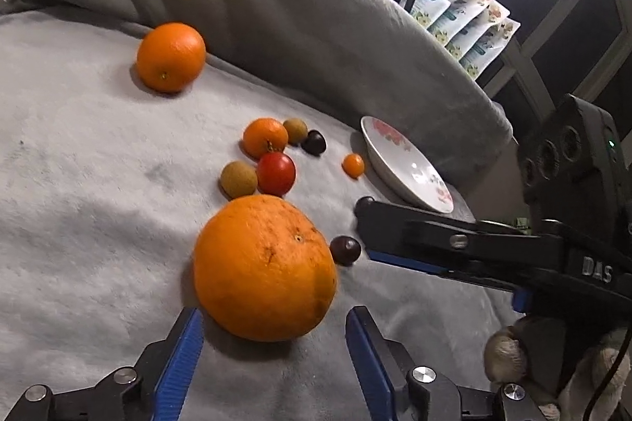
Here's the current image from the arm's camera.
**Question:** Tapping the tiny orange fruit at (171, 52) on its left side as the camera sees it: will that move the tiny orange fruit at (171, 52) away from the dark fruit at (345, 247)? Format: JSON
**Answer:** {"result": "no"}

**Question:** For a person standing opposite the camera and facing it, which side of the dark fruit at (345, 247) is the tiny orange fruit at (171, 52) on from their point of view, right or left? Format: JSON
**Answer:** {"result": "right"}

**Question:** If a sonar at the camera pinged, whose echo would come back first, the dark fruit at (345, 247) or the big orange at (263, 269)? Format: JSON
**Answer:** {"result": "the big orange"}

